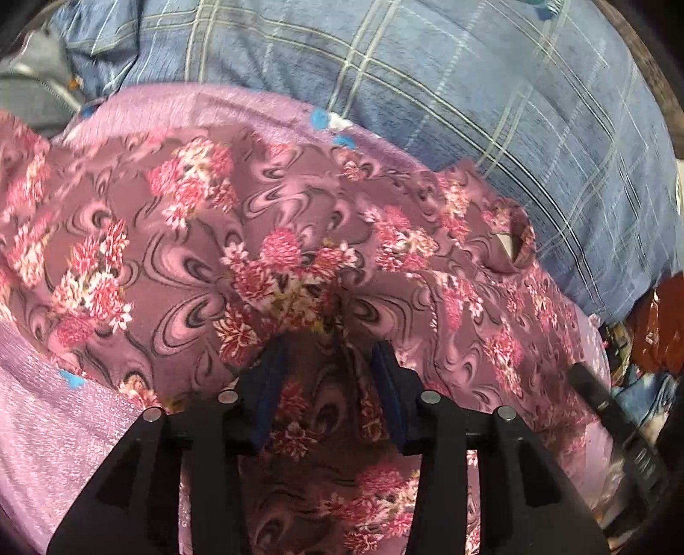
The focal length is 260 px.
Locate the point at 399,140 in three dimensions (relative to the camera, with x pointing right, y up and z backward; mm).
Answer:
(67, 142, -228)

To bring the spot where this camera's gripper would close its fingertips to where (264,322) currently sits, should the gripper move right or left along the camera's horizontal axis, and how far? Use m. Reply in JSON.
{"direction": "left", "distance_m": 0.033}

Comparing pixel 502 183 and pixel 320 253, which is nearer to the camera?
pixel 320 253

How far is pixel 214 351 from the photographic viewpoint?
10.9 centimetres

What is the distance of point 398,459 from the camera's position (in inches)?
4.07

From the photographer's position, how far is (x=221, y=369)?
0.11m

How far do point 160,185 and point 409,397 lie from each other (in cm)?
17.0

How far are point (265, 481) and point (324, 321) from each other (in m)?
0.09

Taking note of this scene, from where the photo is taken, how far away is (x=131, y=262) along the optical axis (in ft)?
0.35

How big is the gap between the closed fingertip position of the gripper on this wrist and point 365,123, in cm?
21.1

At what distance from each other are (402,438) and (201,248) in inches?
4.96

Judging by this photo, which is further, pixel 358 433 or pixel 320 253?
pixel 320 253

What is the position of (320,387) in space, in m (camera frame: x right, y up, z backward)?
(-0.006, -0.050, -0.116)

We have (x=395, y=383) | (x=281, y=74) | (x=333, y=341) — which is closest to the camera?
(x=395, y=383)

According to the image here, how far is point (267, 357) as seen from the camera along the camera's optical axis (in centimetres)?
9.8

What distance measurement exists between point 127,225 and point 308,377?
0.420 feet

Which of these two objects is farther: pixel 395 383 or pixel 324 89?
pixel 324 89

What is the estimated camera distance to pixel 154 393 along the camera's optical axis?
88 millimetres

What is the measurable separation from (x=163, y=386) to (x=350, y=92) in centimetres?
26.5

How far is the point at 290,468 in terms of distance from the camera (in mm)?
95

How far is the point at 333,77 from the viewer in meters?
0.19

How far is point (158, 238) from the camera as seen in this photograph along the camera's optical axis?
117mm

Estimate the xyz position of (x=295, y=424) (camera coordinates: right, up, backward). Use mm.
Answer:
(-17, -65, -106)

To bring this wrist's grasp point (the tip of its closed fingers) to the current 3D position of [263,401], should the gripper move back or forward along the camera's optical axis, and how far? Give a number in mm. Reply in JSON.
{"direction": "back", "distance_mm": 53}

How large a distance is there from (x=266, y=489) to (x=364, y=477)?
0.04 metres

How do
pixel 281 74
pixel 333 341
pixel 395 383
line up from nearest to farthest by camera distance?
1. pixel 395 383
2. pixel 333 341
3. pixel 281 74

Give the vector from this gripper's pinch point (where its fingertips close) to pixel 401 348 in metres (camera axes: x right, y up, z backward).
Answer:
(0.038, -0.001, -0.007)
